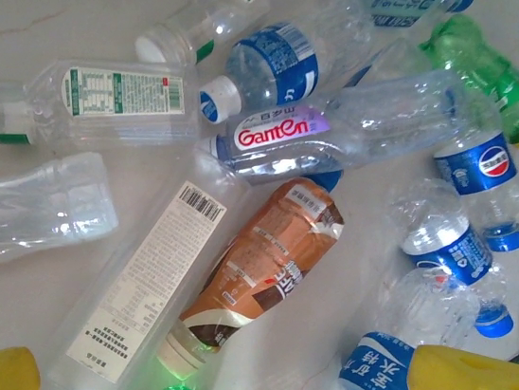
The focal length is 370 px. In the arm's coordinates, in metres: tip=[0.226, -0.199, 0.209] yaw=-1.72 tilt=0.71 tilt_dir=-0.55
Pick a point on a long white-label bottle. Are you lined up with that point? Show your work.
Long white-label bottle: at (141, 286)
Going straight down, the gripper lands at: (149, 330)
Offset right in the picture ≈ -0.006 m
Offset up in the picture ≈ 0.025 m
Picture right, in the arm's axes = (cos(yaw), sin(yaw)) = (cos(-1.72), sin(-1.72)) = (-0.149, -0.989)
Picture up, in the arm's axes = (-sin(yaw), cos(yaw)) = (0.989, -0.149)
Move = offset right × picture right + offset up × picture up = -0.006 × (-0.149, -0.989) + 0.025 × (0.989, -0.149) = (0.026, 0.002) m
New position = tip + move = (0.226, -0.199) + (0.026, 0.002) = (0.252, -0.197) m
Length of the move = √(0.026² + 0.002²) = 0.026 m
Lined up (within 0.02 m)? 0.026 ≥ 0.02, so no
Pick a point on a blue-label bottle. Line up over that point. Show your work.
Blue-label bottle: at (486, 161)
Going straight down, the gripper lands at: (149, 330)
Offset right in the picture ≈ 0.295 m
Offset up in the picture ≈ 0.135 m
Picture right, in the arm's axes = (cos(yaw), sin(yaw)) = (cos(-1.72), sin(-1.72)) = (-0.149, -0.989)
Picture up, in the arm's axes = (-sin(yaw), cos(yaw)) = (0.989, -0.149)
Move = offset right × picture right + offset up × picture up = 0.295 × (-0.149, -0.989) + 0.135 × (0.989, -0.149) = (0.090, -0.312) m
New position = tip + move = (0.226, -0.199) + (0.090, -0.312) = (0.316, -0.511) m
Length of the move = √(0.090² + (-0.312)²) = 0.325 m
Lined up to begin with (within 0.02 m)? 0.325 ≥ 0.02, so no
